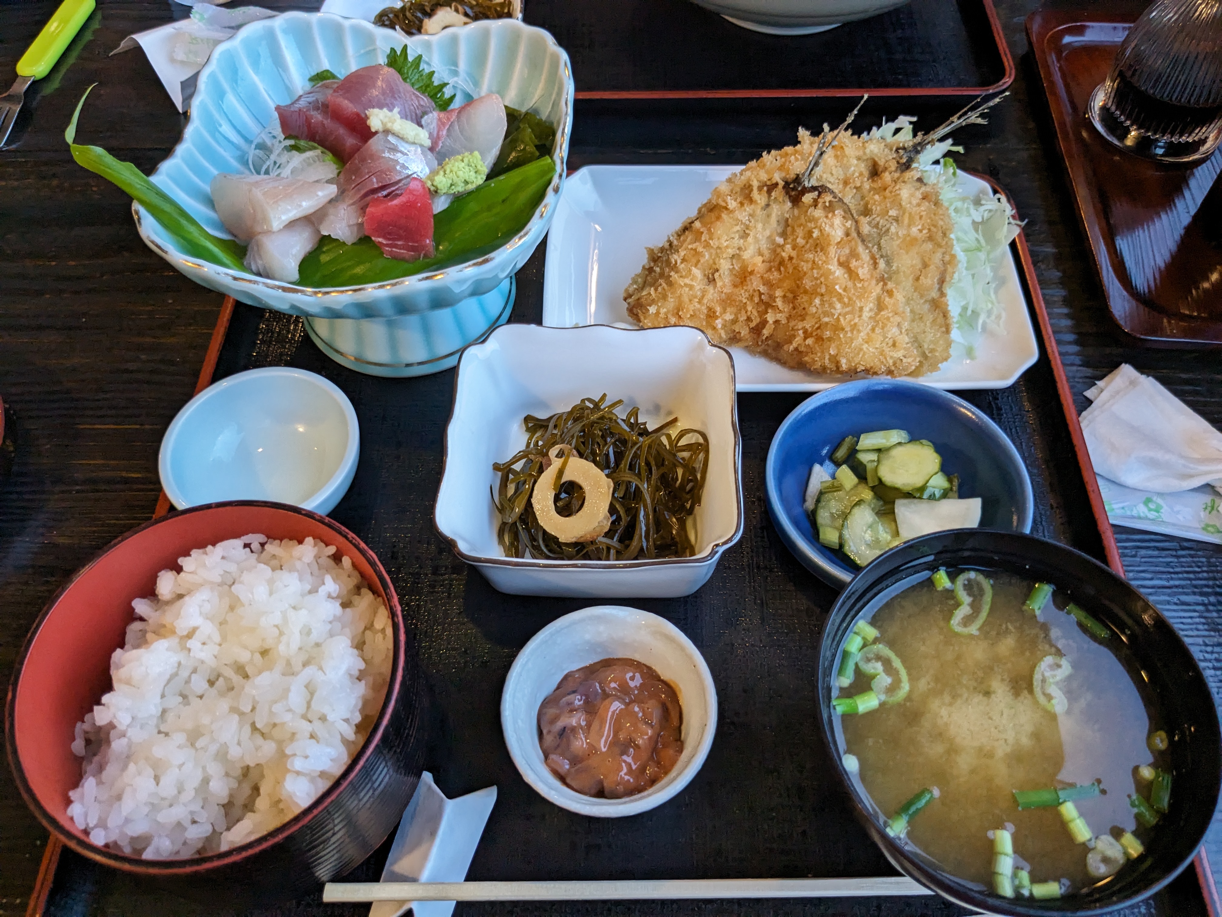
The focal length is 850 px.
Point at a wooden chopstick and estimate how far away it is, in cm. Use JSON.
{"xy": [616, 890], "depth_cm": 26.1}
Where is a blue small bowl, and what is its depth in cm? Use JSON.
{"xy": [881, 413], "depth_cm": 34.7}
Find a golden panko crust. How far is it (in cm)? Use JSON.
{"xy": [812, 263], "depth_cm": 37.7}
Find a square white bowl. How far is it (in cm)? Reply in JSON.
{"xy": [560, 385], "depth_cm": 35.7}
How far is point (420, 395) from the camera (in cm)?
37.1
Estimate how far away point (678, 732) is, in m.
0.283
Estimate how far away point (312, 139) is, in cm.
35.3
